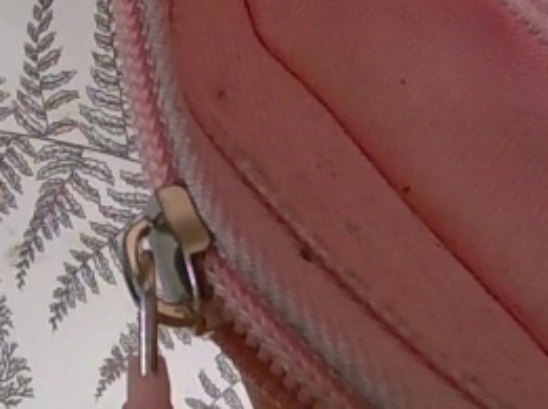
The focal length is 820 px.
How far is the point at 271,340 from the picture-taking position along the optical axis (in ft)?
0.304

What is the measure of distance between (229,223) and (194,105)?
0.87 inches

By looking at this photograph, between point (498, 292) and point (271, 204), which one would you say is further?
point (498, 292)

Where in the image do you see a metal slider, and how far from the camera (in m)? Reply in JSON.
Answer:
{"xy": [169, 256], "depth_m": 0.099}

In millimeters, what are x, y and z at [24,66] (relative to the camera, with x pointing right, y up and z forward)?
(-57, 32, 181)

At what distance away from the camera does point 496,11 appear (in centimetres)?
14.0

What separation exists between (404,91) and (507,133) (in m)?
0.017

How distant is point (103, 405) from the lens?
176 mm

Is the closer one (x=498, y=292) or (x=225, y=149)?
(x=225, y=149)

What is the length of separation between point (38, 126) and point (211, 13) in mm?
68

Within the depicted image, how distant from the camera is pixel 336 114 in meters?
0.138

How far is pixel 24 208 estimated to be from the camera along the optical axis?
0.596 feet

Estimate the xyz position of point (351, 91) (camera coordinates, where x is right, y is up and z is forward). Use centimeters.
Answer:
(1.2, 1.9, 13.8)

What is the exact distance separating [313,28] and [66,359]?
92mm

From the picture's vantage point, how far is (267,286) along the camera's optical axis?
93mm

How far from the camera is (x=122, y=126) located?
0.172 m

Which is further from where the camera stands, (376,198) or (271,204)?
(376,198)

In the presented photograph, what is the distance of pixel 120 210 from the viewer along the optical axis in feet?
0.569
